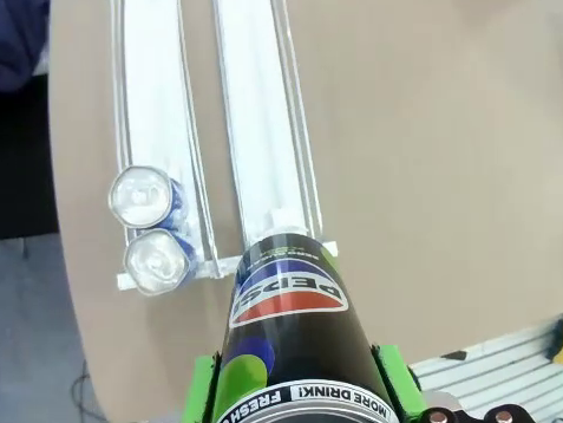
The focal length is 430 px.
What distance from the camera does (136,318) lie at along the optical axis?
0.451 m

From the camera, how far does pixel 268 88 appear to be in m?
0.485

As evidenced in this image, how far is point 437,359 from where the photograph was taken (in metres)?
0.631

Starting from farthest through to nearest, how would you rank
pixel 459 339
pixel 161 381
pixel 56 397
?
pixel 56 397
pixel 459 339
pixel 161 381

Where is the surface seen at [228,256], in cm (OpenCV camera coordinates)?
(-5.8, 5.0, 46.8)

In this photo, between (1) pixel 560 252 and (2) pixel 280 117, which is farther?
(1) pixel 560 252

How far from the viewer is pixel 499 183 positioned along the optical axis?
0.523 metres

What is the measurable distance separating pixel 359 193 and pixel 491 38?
0.319 meters

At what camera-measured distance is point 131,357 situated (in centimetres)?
44.7

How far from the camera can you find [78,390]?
1.254 meters

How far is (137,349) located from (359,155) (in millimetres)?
341

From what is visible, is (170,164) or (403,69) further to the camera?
(403,69)

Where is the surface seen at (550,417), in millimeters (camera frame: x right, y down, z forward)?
(533, 396, 657)

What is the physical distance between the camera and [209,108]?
1.565 feet

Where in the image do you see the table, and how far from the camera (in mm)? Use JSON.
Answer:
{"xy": [434, 184], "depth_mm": 509}

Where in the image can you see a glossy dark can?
(287, 301)

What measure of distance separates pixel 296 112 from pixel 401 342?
0.301 m

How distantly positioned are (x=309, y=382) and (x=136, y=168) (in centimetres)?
27.2

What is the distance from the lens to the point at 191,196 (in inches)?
18.25
